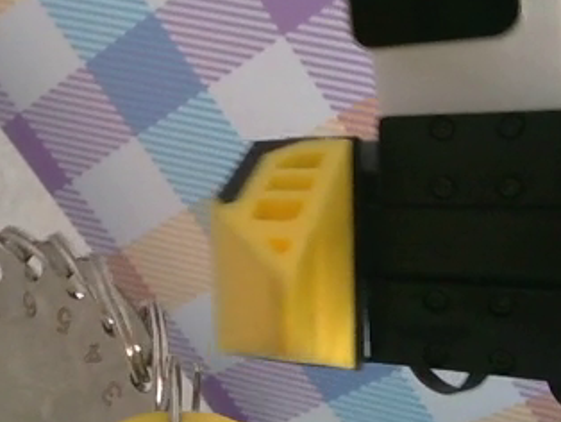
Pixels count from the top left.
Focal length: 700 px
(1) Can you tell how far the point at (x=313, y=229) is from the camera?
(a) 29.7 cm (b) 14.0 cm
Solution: (b)
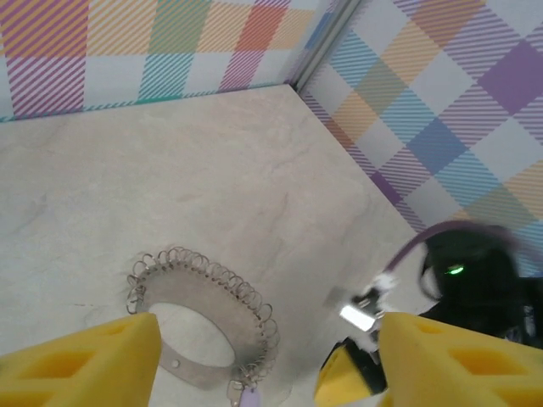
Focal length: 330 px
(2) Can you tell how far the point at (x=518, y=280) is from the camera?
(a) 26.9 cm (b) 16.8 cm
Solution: (a)
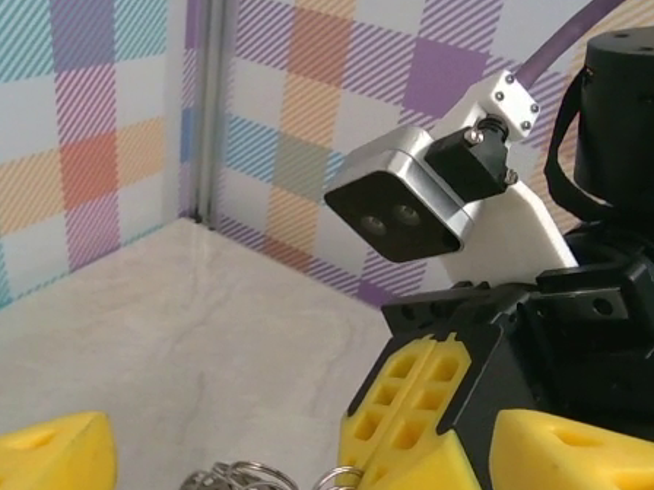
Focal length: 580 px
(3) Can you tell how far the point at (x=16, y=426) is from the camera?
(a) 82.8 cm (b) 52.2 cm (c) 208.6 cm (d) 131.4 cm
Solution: (b)
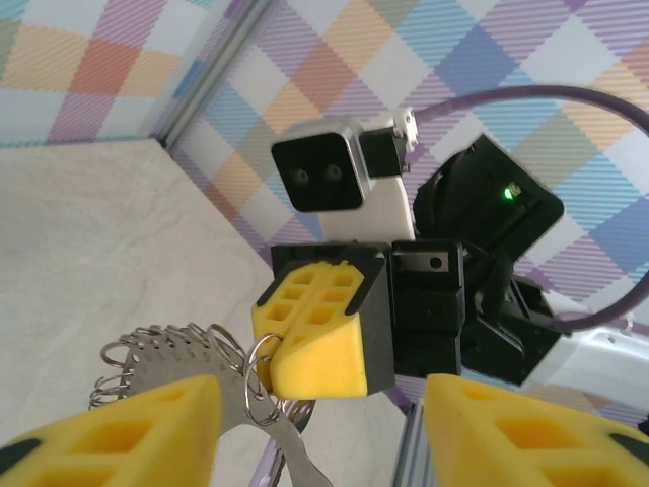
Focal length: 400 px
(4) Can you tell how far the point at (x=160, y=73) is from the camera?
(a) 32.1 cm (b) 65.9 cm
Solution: (b)
